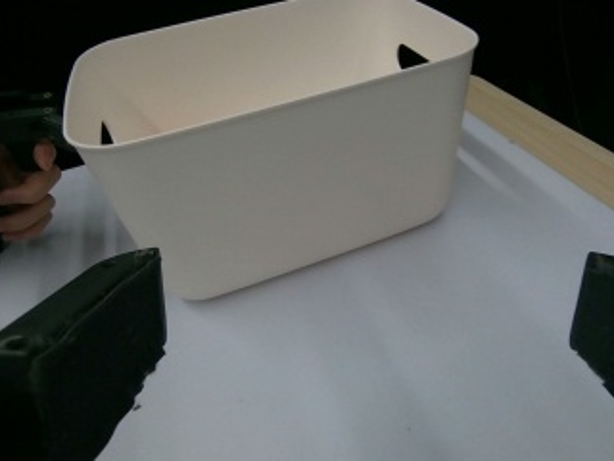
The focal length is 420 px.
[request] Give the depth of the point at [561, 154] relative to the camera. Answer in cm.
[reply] 41.0 centimeters
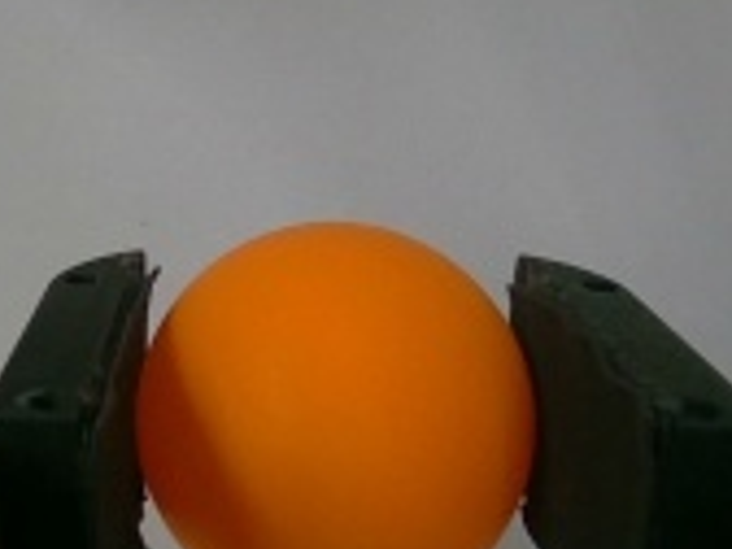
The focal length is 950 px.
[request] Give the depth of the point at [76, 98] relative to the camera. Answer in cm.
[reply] 21.3 centimeters
